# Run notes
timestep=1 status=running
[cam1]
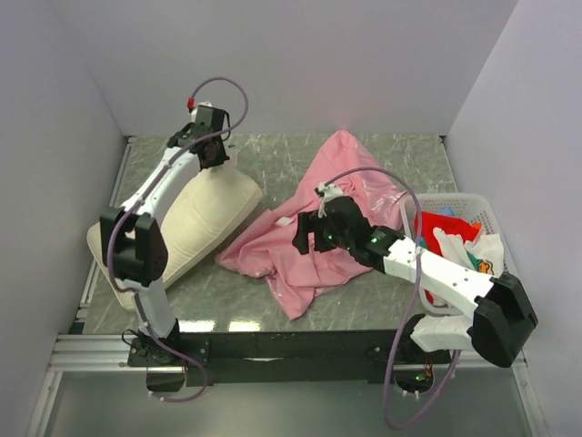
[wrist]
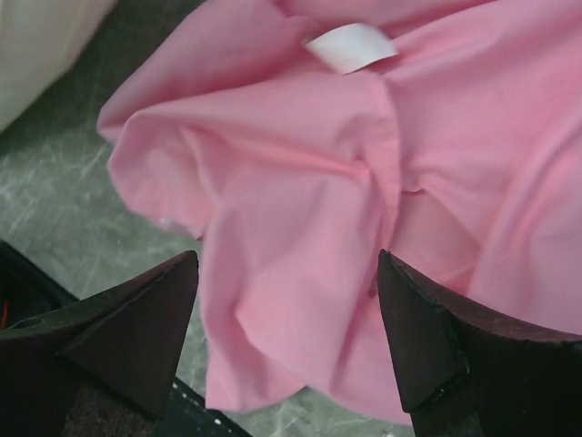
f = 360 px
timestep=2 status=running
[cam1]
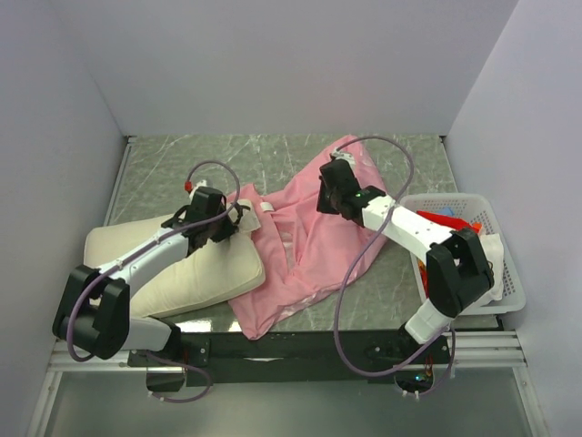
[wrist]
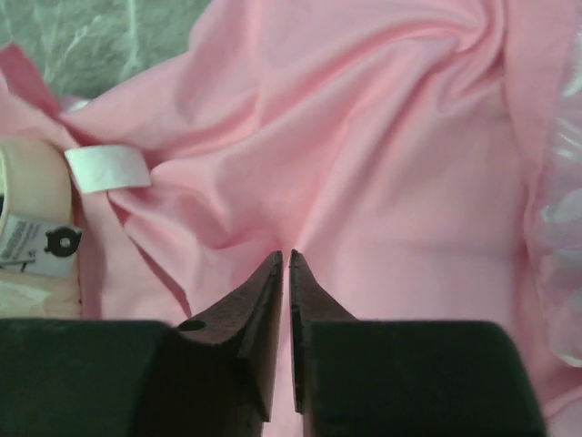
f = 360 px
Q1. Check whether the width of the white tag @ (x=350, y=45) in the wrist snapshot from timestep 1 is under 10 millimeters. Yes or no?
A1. no

